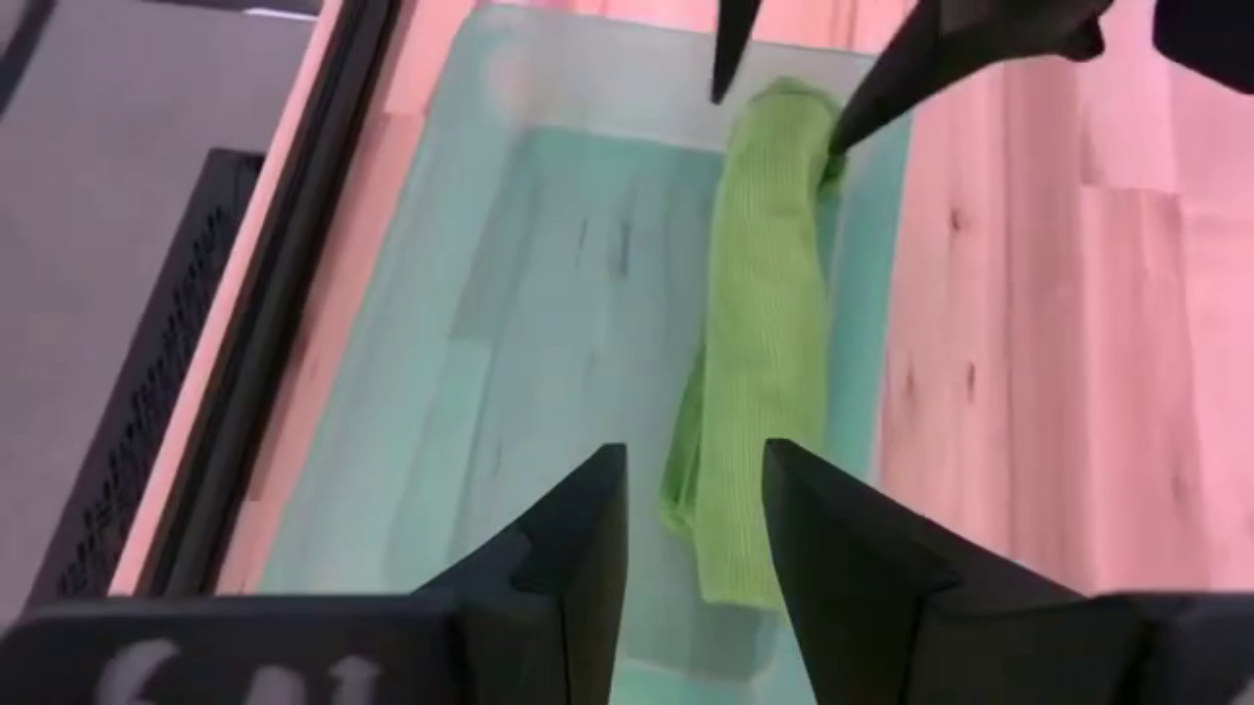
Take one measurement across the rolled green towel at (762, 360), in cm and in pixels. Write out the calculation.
Physical size: about 20.6 cm
Endpoints: (717, 602), (813, 88)
Size in the image = sqrt((813 - 717)^2 + (602 - 88)^2) = 523 px
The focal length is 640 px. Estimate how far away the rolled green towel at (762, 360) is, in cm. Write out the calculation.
Depth = focal length * physical size / size in the image = 640 * 20.6 / 523 = 25.2 cm
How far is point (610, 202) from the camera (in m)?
0.308
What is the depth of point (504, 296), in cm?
29.6
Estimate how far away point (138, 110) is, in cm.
120.3
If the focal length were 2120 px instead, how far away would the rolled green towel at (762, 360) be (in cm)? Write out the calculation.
Depth = focal length * physical size / size in the image = 2120 * 20.6 / 523 = 83.5 cm
